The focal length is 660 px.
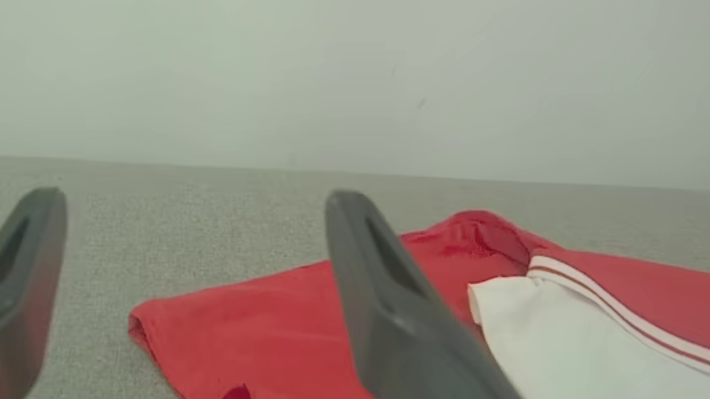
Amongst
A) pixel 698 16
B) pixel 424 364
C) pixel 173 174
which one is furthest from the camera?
pixel 698 16

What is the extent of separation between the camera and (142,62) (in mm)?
575

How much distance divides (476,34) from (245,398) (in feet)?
1.606

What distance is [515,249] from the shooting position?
15.21 inches

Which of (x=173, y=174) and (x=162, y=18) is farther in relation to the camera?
(x=162, y=18)

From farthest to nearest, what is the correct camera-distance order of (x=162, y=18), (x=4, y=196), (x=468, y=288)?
(x=162, y=18) > (x=4, y=196) > (x=468, y=288)

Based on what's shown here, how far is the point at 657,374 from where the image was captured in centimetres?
30.8

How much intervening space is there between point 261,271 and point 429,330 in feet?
0.875

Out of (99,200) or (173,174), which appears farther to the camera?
(173,174)

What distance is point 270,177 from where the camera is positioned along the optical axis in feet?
1.497

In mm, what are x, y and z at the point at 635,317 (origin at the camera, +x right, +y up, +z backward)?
(123, -53, -345)

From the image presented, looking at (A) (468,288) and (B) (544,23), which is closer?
(A) (468,288)

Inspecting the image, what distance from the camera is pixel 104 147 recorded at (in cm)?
60.5

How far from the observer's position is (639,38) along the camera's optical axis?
694 mm

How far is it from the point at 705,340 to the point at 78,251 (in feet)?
0.968

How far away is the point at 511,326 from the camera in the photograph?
31.7 centimetres

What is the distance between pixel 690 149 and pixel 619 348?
51.8 centimetres

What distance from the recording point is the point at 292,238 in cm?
37.9

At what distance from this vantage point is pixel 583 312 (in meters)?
0.336

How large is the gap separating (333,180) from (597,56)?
0.349m

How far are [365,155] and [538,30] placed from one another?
7.69 inches

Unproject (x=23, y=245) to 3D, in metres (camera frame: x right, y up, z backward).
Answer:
(-0.046, -0.007, -0.084)

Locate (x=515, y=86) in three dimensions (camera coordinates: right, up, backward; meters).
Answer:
(0.149, 0.110, -0.686)
